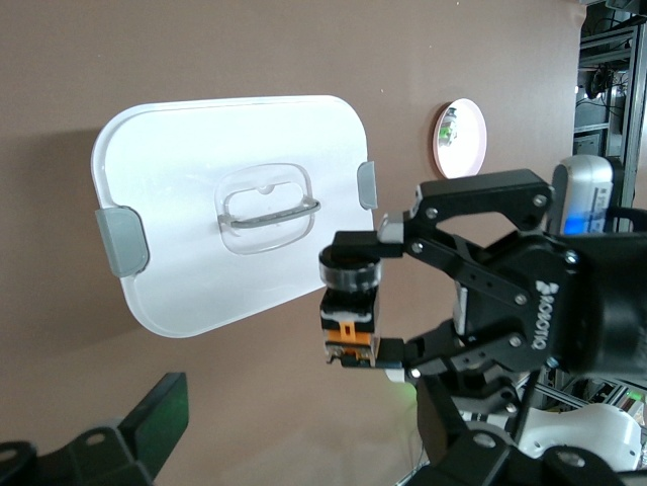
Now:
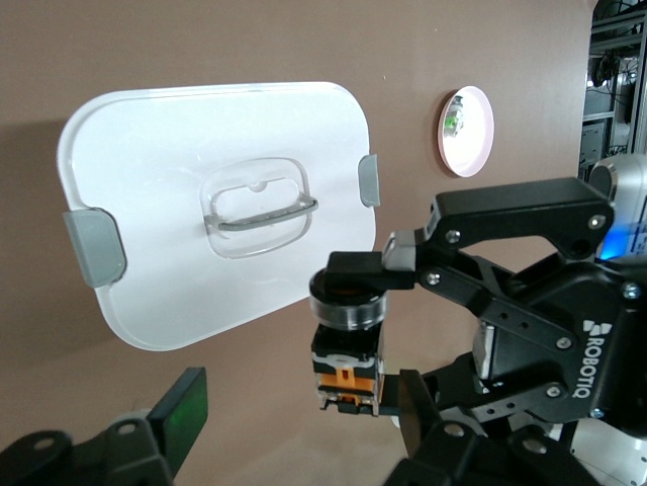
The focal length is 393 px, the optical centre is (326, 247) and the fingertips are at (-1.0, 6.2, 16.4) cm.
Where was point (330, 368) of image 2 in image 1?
[335, 324]
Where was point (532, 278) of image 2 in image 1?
[496, 250]
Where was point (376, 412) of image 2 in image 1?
[373, 365]
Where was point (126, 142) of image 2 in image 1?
[151, 148]
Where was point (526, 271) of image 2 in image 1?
[492, 246]
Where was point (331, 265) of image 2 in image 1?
[336, 240]
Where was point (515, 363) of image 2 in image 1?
[485, 320]
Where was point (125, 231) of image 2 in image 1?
[149, 227]
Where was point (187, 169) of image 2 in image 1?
[203, 173]
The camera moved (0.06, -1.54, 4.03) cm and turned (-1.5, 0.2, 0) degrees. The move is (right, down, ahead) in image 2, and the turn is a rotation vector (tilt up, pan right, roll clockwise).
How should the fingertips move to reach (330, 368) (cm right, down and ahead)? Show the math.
In image 1: (335, 324)
Lens distortion: small
With the camera's turn undone = (335, 324) rotated by (1.5, -0.2, 0) degrees = (334, 313)
Parallax in y = 313 - 368 = -55 px
Pixels from centre = 313 - 247 = 66 px
Depth = (focal length · move down - pixels from centre · move ahead) / parallax = (393 · (-1.54) - 66 · 4.03) / (-55) = (-605.22 - 265.98) / (-55) = -871.2 / (-55) = 15.8 cm
Right of the camera = (x - centre x) · depth / focal length = (330 - 326) · 15.8 / 393 = 0.2 cm
Down from the camera = (y - centre y) · depth / focal length = (368 - 247) · 15.8 / 393 = 4.9 cm
Offset = (right, down, depth) - fingertips = (0.2, 4.9, 15.8) - (-1.0, 6.2, 16.4) = (1.2, -1.3, -0.6) cm
Would the fingertips close on that exact spot? maybe
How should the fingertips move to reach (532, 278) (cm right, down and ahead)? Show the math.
In image 1: (496, 250)
Lens distortion: small
With the camera's turn undone = (496, 250) rotated by (1.5, -0.2, 0) degrees = (494, 240)
Parallax in x = 494 - 532 = -38 px
Pixels from centre = 494 - 326 = 168 px
Depth = (focal length · move right - pixels from centre · move ahead) / parallax = (393 · 0.06 - 168 · 4.03) / (-38) = (23.58 - 677.04) / (-38) = -653.46 / (-38) = 17.2 cm
Right of the camera = (x - centre x) · depth / focal length = (532 - 326) · 17.2 / 393 = 9.0 cm
Down from the camera = (y - centre y) · depth / focal length = (278 - 247) · 17.2 / 393 = 1.4 cm
Offset = (right, down, depth) - fingertips = (9.0, 1.4, 17.2) - (-1.0, 6.2, 16.4) = (10.0, -4.8, 0.8) cm
Would the fingertips close on that exact spot? no
